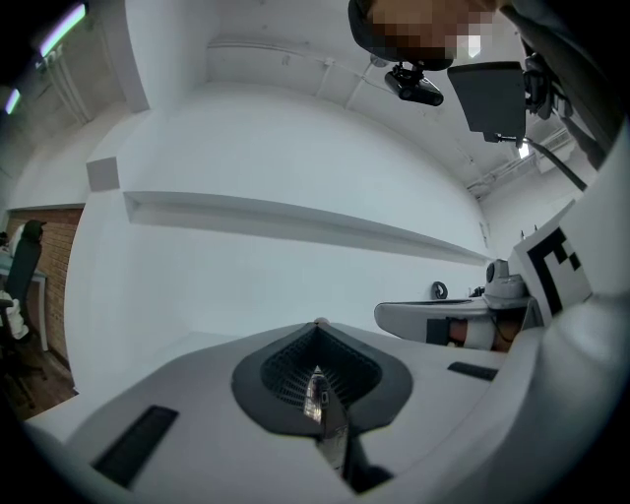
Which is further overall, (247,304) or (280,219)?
(280,219)

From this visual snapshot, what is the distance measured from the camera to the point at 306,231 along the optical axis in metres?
0.936

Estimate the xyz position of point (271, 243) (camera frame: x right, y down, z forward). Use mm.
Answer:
(-260, -45, 850)

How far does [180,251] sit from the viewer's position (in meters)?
0.669

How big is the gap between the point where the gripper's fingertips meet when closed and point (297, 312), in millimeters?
772

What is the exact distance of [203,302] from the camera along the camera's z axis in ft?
2.166

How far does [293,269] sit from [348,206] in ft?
1.710

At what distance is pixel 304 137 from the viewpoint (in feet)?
3.138

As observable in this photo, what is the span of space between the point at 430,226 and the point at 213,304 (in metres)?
1.802

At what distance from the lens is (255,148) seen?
2.623ft

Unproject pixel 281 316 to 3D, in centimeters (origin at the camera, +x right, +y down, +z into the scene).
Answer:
(-19.3, 36.5, 77.9)

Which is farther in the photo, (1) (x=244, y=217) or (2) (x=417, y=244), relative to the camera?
(2) (x=417, y=244)

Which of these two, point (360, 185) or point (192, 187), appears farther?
point (360, 185)

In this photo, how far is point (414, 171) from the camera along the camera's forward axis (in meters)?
1.391

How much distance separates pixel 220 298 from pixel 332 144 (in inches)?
52.15

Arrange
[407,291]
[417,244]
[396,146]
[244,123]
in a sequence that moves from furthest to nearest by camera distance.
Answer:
[396,146], [417,244], [407,291], [244,123]

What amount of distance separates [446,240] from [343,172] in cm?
129.8

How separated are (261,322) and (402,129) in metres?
2.682

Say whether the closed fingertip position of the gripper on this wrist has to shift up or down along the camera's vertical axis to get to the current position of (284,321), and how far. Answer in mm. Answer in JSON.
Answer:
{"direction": "down", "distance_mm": 341}

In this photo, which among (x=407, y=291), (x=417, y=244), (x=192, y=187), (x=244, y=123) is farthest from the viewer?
(x=417, y=244)

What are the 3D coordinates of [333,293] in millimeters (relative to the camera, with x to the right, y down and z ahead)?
(110, 266, 904)

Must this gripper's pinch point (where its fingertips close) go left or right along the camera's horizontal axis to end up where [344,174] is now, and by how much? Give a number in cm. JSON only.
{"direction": "right", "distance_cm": 19.3}

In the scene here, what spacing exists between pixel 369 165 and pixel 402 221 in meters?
0.538

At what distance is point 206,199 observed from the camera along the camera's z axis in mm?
685

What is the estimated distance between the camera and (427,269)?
49.54 inches

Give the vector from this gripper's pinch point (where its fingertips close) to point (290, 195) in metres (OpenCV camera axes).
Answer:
(-0.146, -0.366, 0.685)

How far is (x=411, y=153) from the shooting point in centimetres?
153.5
